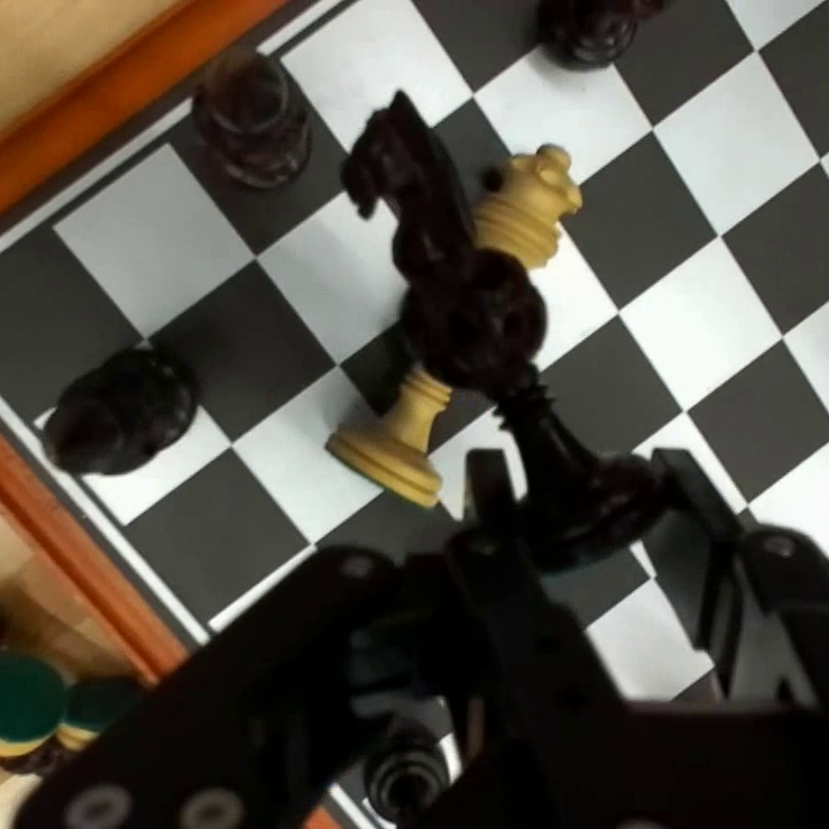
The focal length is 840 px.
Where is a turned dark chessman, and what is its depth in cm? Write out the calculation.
Position in the image: (474, 303)
Edges: (366, 127), (615, 551)
Size in pixels = √((615 - 366)² + (551 - 127)²) = 492 px
Actual size ≈ 8.8 cm
Depth = focal length × actual size / size in pixels = 840 × 8.8 / 492 = 15.0 cm
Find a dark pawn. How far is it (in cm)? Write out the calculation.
Position in the image: (127, 407)
Edges: (89, 372), (148, 460)
Size in pixels = √((148 - 89)² + (460 - 372)²) = 106 px
Actual size ≈ 2.6 cm
Depth = focal length × actual size / size in pixels = 840 × 2.6 / 106 = 20.6 cm
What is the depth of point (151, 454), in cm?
20.9
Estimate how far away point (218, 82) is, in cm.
16.8
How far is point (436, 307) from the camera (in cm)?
14.4
